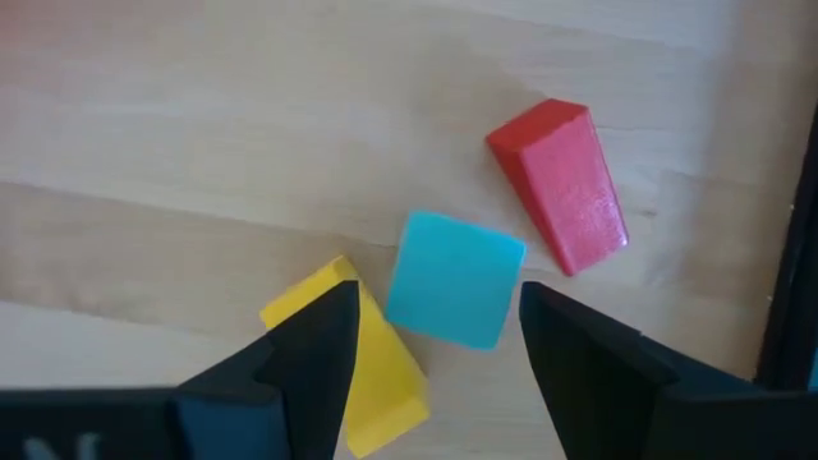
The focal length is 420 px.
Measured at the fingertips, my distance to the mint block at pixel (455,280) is 1.4 cm.
